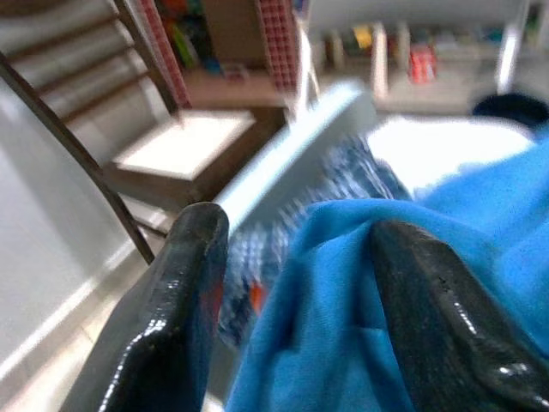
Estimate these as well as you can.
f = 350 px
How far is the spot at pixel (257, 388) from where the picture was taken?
Roughly 10.2 centimetres
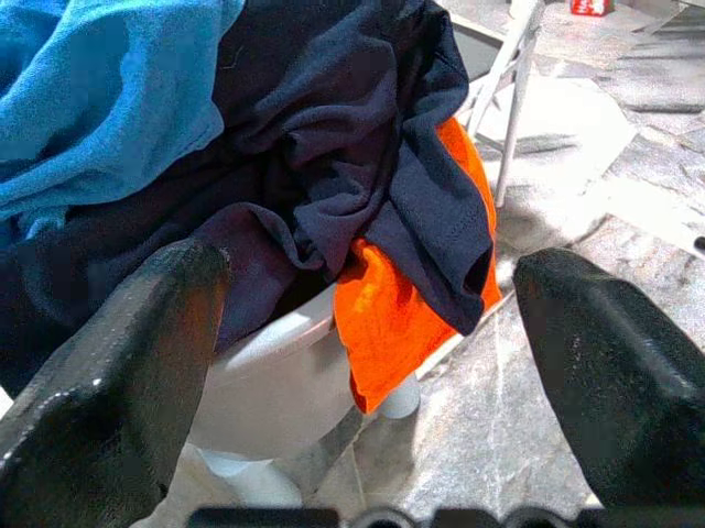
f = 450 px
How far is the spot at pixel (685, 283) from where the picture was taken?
Roughly 89.3 centimetres
